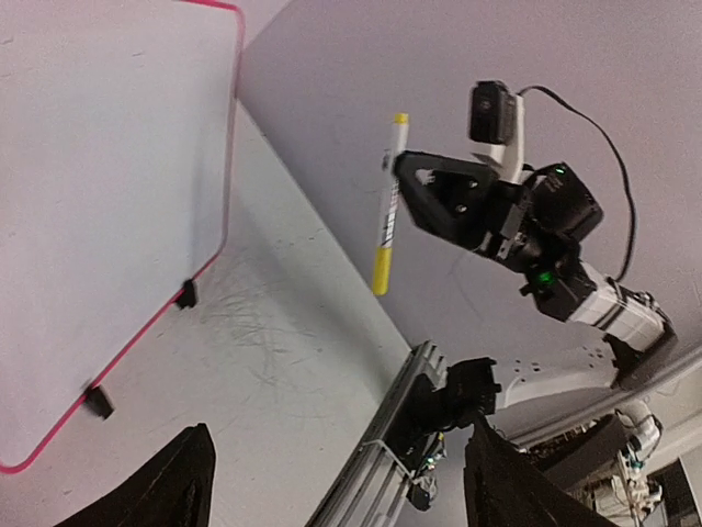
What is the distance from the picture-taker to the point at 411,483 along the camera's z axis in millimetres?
471

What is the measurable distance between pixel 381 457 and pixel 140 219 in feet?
1.380

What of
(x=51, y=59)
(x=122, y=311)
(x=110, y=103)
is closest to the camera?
(x=51, y=59)

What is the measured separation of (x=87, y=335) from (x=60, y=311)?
3.8 cm

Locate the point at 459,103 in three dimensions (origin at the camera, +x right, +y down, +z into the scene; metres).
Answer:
(0.207, -0.269, 0.598)

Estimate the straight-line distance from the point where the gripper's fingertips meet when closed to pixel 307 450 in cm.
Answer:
35.3

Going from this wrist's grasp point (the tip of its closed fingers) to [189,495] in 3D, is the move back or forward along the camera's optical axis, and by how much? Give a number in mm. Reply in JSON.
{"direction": "back", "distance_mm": 21}

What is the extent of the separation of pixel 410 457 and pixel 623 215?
530mm

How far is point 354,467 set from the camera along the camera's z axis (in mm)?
430

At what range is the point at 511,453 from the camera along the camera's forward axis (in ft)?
0.241

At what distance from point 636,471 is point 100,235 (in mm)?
3392

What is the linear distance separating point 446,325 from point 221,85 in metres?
0.587

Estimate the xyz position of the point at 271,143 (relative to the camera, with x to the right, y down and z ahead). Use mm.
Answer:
(-150, -242, 766)

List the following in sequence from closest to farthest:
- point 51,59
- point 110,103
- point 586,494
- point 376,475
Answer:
1. point 51,59
2. point 110,103
3. point 376,475
4. point 586,494

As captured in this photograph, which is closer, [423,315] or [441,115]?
[441,115]

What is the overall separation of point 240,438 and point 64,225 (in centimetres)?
27.0

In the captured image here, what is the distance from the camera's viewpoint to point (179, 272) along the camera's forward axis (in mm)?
350

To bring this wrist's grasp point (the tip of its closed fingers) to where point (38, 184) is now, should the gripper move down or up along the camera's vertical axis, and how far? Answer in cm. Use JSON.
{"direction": "up", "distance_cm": 9.1}

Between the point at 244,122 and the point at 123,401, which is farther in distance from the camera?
the point at 244,122

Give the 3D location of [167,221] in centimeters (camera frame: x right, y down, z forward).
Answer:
(-15.4, -3.1, 30.5)

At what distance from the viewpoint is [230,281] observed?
1.504 feet

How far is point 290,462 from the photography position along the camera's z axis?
1.212ft

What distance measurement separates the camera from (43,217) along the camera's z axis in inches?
6.49

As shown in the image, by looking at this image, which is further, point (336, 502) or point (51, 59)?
point (336, 502)

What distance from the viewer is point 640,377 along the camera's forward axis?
38.3cm

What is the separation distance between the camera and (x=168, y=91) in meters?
0.249

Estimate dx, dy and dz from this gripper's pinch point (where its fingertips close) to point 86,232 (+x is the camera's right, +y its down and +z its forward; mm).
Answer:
(-167, -68, 111)
